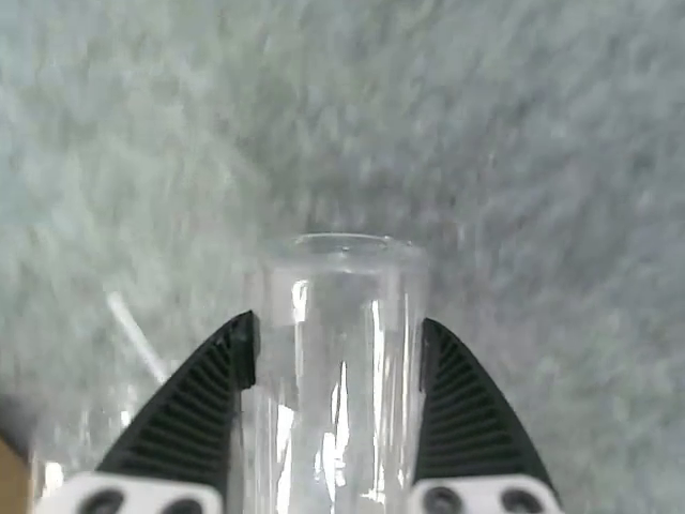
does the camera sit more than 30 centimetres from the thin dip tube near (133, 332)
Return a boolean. false
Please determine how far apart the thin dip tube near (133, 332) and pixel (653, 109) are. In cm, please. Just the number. 16.7
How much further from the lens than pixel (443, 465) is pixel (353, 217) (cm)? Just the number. 5.3
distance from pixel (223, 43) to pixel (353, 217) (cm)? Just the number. 6.2
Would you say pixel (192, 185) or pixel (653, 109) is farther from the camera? pixel (192, 185)
